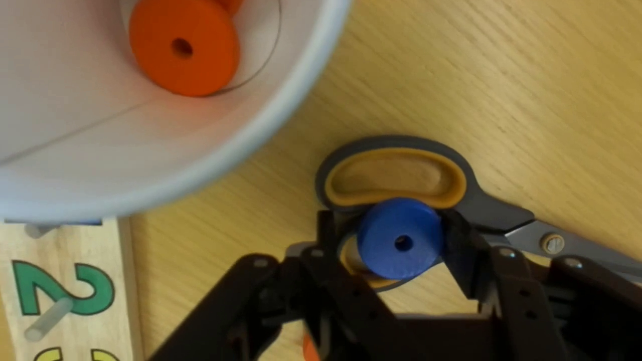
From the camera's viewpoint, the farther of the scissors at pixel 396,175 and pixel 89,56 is the scissors at pixel 396,175.
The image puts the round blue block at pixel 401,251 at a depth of 15.6 cm.
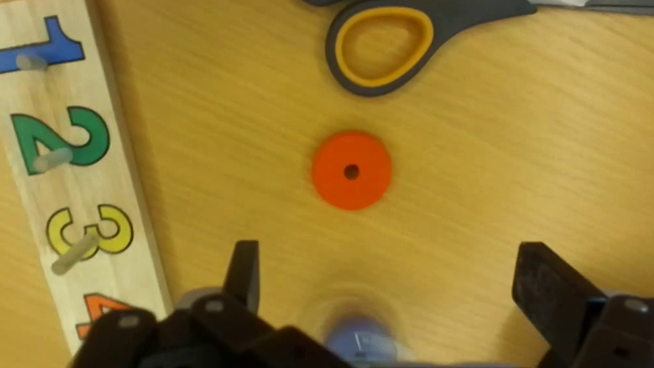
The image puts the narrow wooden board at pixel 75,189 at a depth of 21.3 cm.
